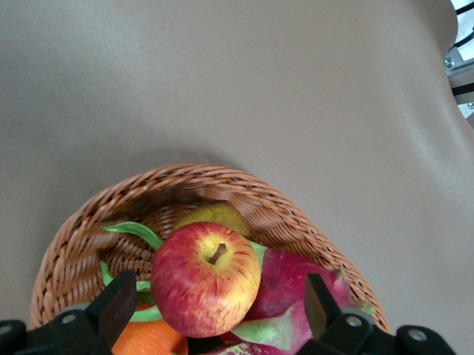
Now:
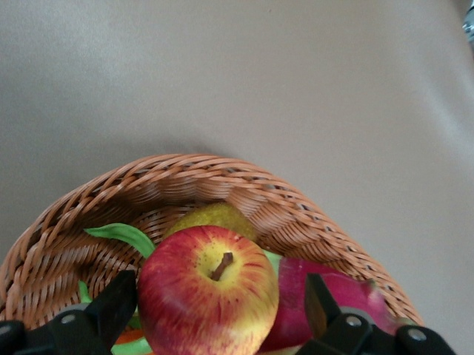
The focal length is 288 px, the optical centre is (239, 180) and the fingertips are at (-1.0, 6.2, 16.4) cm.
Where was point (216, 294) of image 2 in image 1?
[213, 274]
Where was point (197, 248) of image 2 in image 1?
[198, 240]
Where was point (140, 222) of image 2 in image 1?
[155, 215]
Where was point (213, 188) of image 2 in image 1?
[218, 192]
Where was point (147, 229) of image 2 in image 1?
[161, 221]
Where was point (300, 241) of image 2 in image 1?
[287, 239]
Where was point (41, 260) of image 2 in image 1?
[79, 241]
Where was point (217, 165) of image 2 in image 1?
[223, 174]
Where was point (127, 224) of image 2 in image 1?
[138, 221]
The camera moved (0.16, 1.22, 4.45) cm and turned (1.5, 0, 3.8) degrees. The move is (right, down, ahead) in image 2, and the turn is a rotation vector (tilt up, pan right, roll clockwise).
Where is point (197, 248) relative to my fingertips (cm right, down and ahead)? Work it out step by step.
In image 1: (198, 240)
Lens distortion: small
Corrected for the turn = (198, 240) rotated by (-1.5, 0, -3.8) degrees = (202, 251)
Parallax in x = 202 − 197 = 5 px, too small to triangulate
Depth by eye ≈ 14.5 cm
Right of the camera = (x − centre x) × depth / focal length = (197 − 239) × 14.5 / 288 = -2.1 cm
Down from the camera = (y − centre y) × depth / focal length = (248 − 180) × 14.5 / 288 = 3.4 cm
Offset = (right, down, depth) − fingertips = (-2.1, 3.4, 14.5) − (-1.0, 6.2, 16.4) = (-1.1, -2.8, -1.9) cm
If I closed now, would that point be between the fingertips? no
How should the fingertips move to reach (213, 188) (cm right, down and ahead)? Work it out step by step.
In image 1: (218, 192)
Lens distortion: small
Corrected for the turn = (218, 192) rotated by (-1.5, 0, -3.8) degrees = (219, 201)
Parallax in y = 201 − 188 = 13 px
Pixels from centre = 201 − 180 = 21 px
Depth = (focal length × move down − pixels from centre × move ahead) / parallax = (288 × 1.22 − 21 × 4.45) / 13 = (351.36 − 93.45) / 13 = 257.91 / 13 = 19.8 cm
Right of the camera = (x − centre x) × depth / focal length = (213 − 239) × 19.8 / 288 = -1.8 cm
Down from the camera = (y − centre y) × depth / focal length = (188 − 180) × 19.8 / 288 = 0.6 cm
Offset = (right, down, depth) − fingertips = (-1.8, 0.6, 19.8) − (-1.0, 6.2, 16.4) = (-0.8, -5.6, 3.4) cm
If I closed now, would that point be between the fingertips? no
